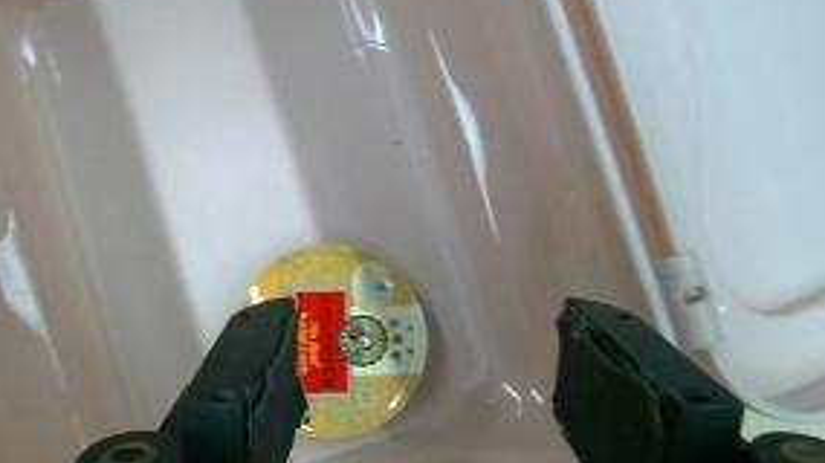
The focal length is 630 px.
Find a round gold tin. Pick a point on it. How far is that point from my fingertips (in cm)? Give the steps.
Where the fingertips would meet: pixel (422, 342), depth ≈ 11.2 cm
Round gold tin: pixel (363, 331), depth ≈ 22.3 cm
Ahead = object depth - fingertip depth = 22.3 - 11.2 = 11.1 cm
Right of the fingertips ≈ -1.2 cm
Down from the fingertips ≈ 0.3 cm
Straight-line distance = √(ahead² + right² + down²) = √(11.1² + (-1.2)² + 0.3²) = 11.2 cm
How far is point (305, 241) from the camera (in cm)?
24.9
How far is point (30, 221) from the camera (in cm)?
24.0
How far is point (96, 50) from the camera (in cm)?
24.6
